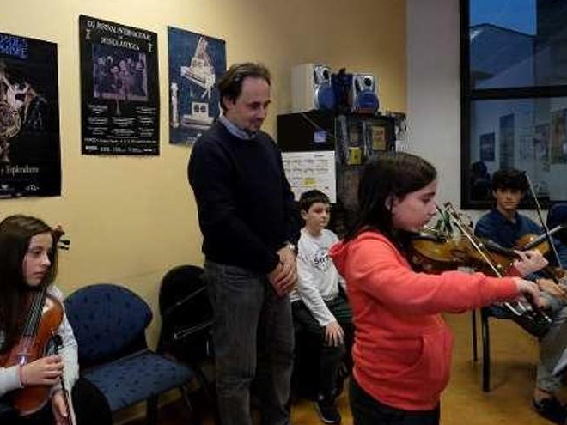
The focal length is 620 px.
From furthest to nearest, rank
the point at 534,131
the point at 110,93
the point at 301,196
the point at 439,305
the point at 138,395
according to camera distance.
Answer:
the point at 534,131, the point at 301,196, the point at 110,93, the point at 138,395, the point at 439,305

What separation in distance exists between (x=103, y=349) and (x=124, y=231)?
58cm

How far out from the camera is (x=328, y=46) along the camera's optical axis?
429 cm

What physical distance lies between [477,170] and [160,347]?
3561 mm

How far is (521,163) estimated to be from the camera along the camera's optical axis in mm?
5333

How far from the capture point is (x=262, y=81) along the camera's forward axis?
2.18 meters

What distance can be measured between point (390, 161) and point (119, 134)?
1701 mm

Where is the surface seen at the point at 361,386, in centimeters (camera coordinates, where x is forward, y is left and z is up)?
(161, -20, -45)

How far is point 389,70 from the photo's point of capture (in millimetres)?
5074

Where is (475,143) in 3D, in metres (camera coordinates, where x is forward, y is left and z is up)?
(5.42, -1.70, 0.61)

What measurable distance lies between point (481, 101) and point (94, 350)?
4091 mm

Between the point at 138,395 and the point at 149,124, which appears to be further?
the point at 149,124

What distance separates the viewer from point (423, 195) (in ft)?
4.79

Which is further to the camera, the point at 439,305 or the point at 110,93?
the point at 110,93

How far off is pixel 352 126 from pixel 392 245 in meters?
2.41

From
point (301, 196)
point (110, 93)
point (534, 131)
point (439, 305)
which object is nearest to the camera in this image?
point (439, 305)

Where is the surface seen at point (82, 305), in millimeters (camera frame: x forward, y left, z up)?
(2539, 807, -374)

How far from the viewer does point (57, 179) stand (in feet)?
8.57

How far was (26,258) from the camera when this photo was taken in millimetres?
1860

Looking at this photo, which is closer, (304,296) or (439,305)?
(439,305)

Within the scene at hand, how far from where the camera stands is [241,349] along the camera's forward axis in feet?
7.26

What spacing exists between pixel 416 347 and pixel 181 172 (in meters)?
1.97

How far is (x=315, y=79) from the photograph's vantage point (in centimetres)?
375
